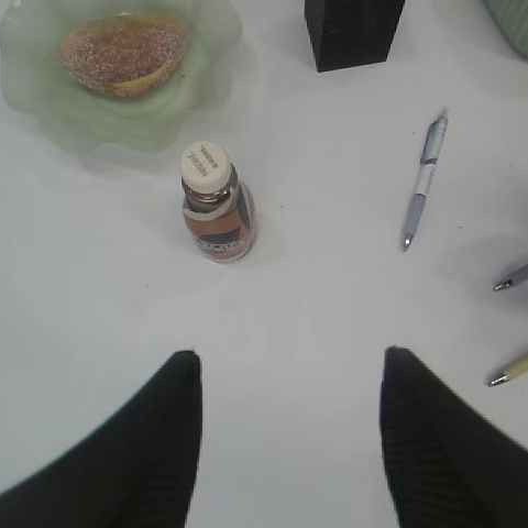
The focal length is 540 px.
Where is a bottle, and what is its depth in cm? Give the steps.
Location: (218, 204)
Opposite edges: (185, 218), (244, 185)
Apparent size = sqrt((244 - 185)^2 + (218 - 185)^2) = 68 px
Physical size ≈ 5.1 cm
Distance from the camera = focal length * physical size / apparent size = 540 * 5.1 / 68 = 40.5 cm
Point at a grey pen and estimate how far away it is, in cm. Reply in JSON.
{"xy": [438, 129], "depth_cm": 52.0}
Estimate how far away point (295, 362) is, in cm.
47.1
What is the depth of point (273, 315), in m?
0.481
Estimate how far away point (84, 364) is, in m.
0.470
